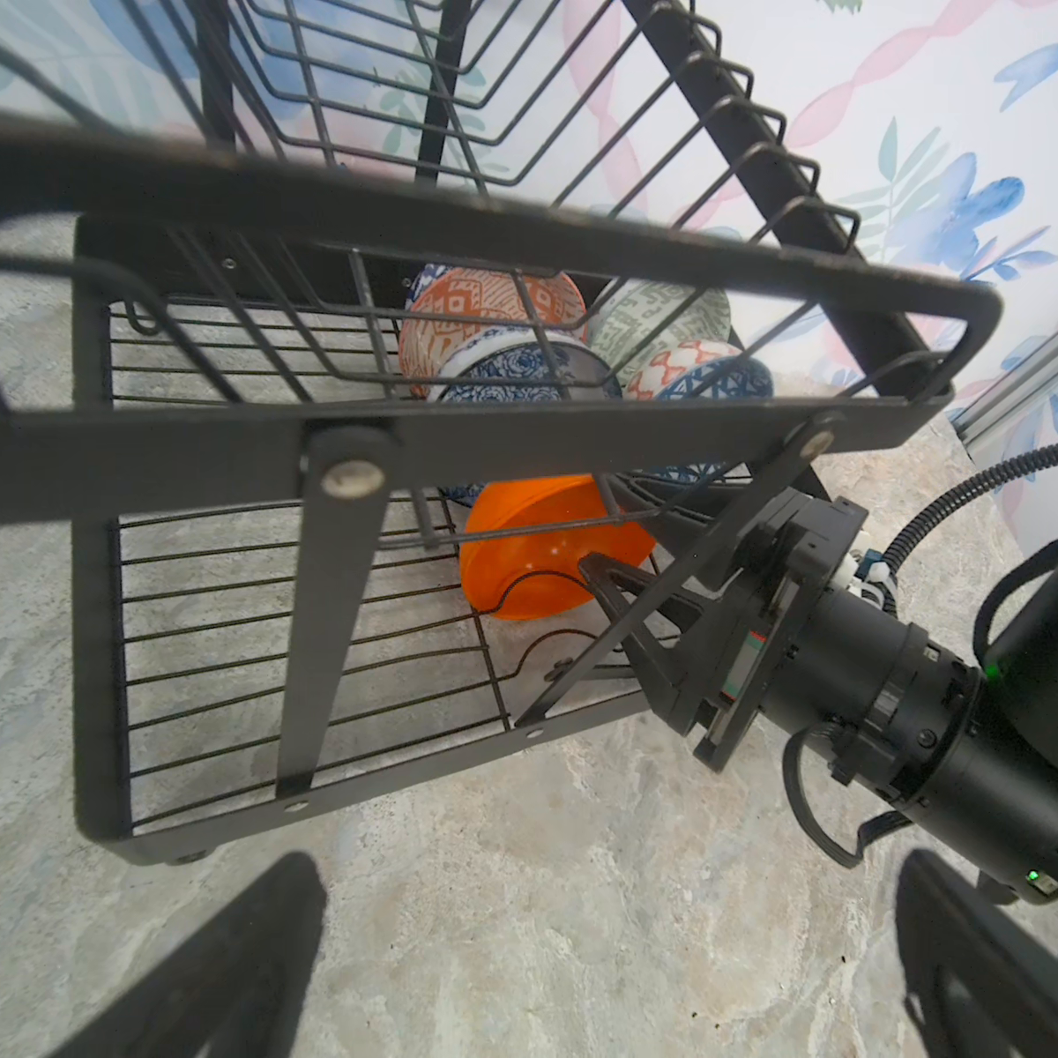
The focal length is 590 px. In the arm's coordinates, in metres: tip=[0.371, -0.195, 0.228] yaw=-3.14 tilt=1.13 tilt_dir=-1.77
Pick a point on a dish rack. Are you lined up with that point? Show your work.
Dish rack: at (51, 459)
Going straight down, the gripper lands at: (403, 958)
Offset right in the image ≈ -0.079 m
Offset up in the image ≈ 0.032 m
Image right, in the arm's axes = (cos(yaw), sin(yaw)) = (cos(-3.14), sin(-3.14)) = (-1.000, -0.002)
Image up, in the arm's axes = (-sin(yaw), cos(yaw)) = (0.002, -1.000)
Move = offset right · image right + offset up · image up = -0.079 · (-1.000, -0.002) + 0.032 · (0.002, -1.000) = (0.079, -0.032) m
Goal = tip + move = (0.371, -0.195) + (0.079, -0.032) = (0.450, -0.227) m
Length of the move = √(0.079² + (-0.032)²) = 0.085 m
Lined up (within 0.02 m)? 0.085 ≥ 0.02, so no
